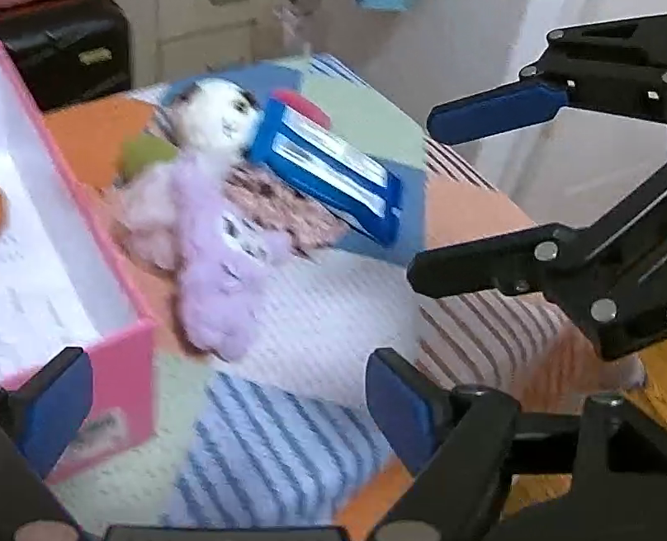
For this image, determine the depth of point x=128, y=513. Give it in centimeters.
28.8 centimeters
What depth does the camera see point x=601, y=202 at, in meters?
1.431 meters
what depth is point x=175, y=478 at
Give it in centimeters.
30.8 centimeters
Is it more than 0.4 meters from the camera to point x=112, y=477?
No
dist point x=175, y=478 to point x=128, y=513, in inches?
1.3 inches
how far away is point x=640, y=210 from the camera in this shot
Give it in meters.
0.161 meters
